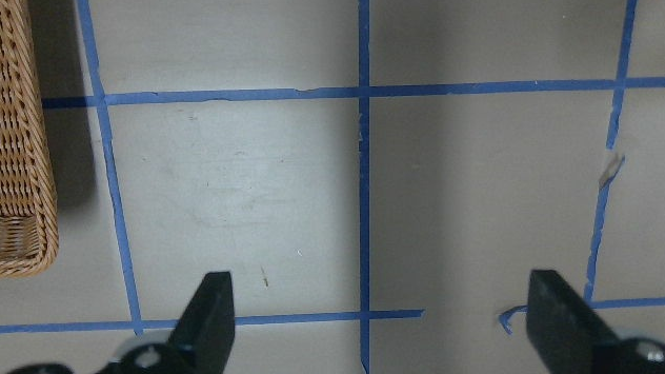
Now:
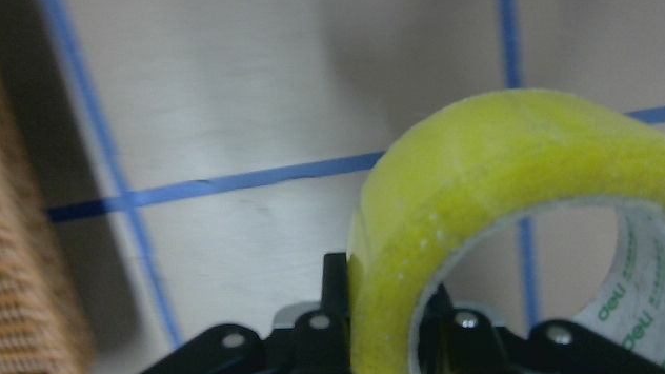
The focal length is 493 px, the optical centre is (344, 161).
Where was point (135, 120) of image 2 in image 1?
[114, 45]
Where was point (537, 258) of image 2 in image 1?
[370, 177]
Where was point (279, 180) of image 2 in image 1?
[205, 99]
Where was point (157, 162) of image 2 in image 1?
[125, 76]
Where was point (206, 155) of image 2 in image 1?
[159, 76]
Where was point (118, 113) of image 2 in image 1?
[104, 39]
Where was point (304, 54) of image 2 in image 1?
[230, 18]
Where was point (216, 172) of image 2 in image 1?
[163, 88]
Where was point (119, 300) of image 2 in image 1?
[84, 170]
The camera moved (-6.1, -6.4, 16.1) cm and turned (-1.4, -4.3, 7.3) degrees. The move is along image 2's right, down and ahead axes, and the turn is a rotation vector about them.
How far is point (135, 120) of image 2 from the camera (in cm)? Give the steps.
Same point in image 1: (114, 45)
Lens distortion: small
With the camera's turn undone = (114, 45) rotated by (1.4, 4.3, -7.3) degrees = (143, 63)
Shift in y = 63 − 120 = -57 px
Pixels from centre = 63 − 161 = -98 px
Depth = (focal length × move down − pixels from centre × move ahead) / shift = (493 × (-6.4) − (-98) × 16.1) / (-57) = (-3155.2 − (-1577.8)) / (-57) = -1577.4 / (-57) = 27.7 cm
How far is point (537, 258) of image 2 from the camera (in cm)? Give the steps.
Same point in image 1: (370, 177)
Lens distortion: small
With the camera's turn undone = (370, 177) rotated by (1.4, 4.3, -7.3) degrees = (408, 159)
Shift in x = 408 − 537 = -129 px
Pixels from centre = 408 − 344 = 64 px
Depth = (focal length × move right − pixels from centre × move ahead) / shift = (493 × (-6.1) − 64 × 16.1) / (-129) = (-3007.3 − 1030.4) / (-129) = -4037.7 / (-129) = 31.3 cm
